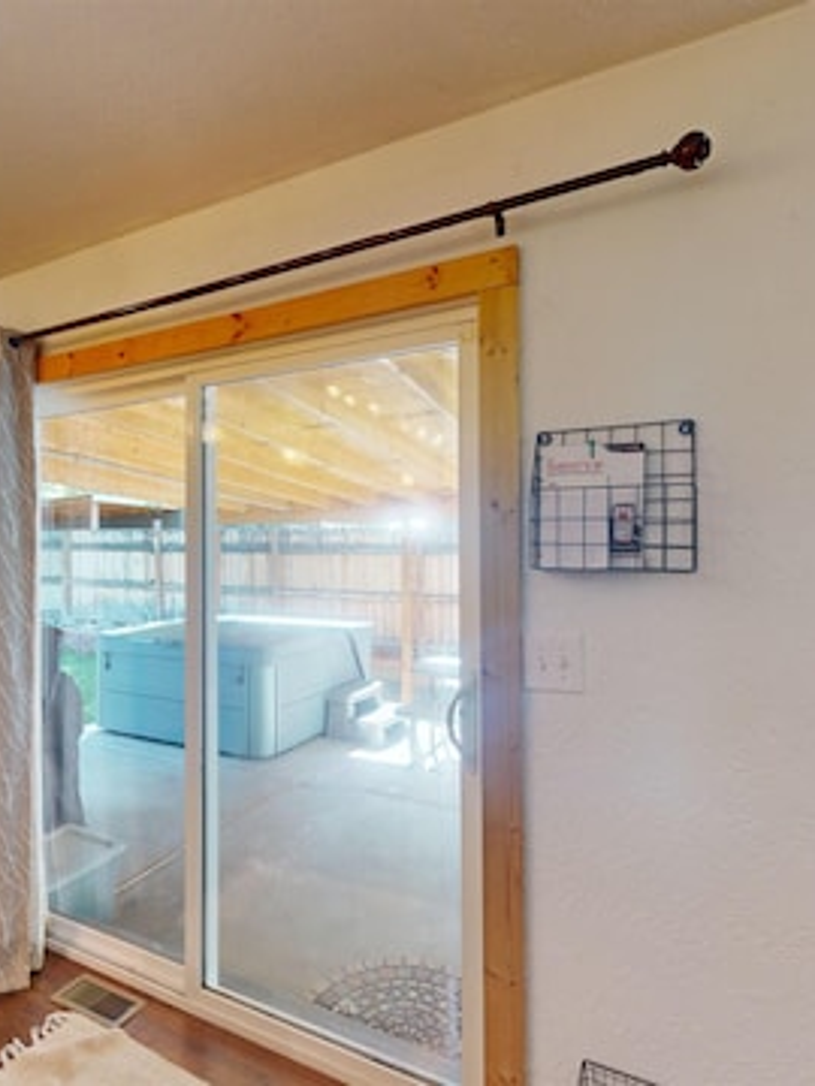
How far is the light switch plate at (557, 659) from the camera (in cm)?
145.9
